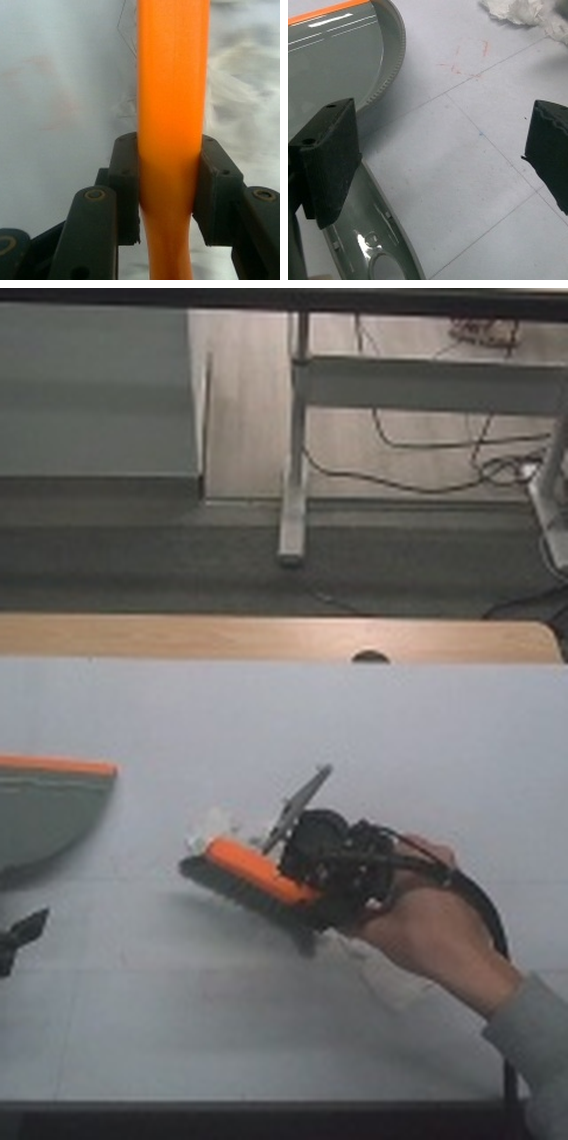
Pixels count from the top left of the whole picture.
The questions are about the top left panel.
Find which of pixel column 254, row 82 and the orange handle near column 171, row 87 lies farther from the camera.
pixel column 254, row 82
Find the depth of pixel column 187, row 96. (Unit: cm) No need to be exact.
8
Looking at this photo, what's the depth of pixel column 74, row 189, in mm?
156
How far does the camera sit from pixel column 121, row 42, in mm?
162
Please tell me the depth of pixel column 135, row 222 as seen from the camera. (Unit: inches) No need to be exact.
3
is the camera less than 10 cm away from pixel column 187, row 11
Yes
